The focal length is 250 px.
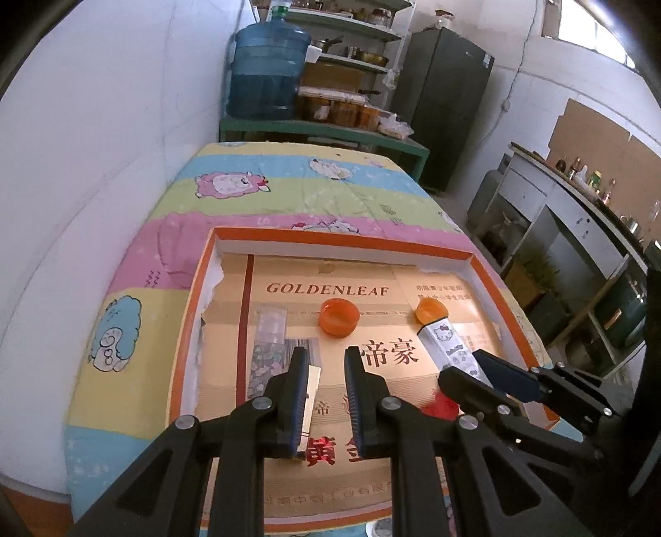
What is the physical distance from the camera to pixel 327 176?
431 mm

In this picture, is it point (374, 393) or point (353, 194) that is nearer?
point (374, 393)

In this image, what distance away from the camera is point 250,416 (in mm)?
68

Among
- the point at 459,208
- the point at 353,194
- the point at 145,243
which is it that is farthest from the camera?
the point at 459,208

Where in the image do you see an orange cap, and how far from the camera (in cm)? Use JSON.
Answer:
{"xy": [338, 316], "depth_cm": 19.3}

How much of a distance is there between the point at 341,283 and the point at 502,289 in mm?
247

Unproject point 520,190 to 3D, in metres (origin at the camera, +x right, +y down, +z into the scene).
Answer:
(1.024, -0.522, 0.983)

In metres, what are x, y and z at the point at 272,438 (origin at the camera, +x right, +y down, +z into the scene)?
(-0.016, 0.044, 0.064)

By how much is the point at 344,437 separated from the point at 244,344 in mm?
94

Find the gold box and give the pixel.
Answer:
(313, 384)

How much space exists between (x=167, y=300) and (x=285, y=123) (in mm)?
785

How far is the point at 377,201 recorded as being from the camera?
1.297ft

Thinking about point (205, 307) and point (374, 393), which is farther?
point (205, 307)

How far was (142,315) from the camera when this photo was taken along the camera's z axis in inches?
6.71

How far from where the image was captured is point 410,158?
175.6 centimetres

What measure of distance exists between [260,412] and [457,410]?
16.6cm

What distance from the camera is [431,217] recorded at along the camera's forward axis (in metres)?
0.407

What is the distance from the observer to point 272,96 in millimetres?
684

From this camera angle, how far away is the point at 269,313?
170 mm
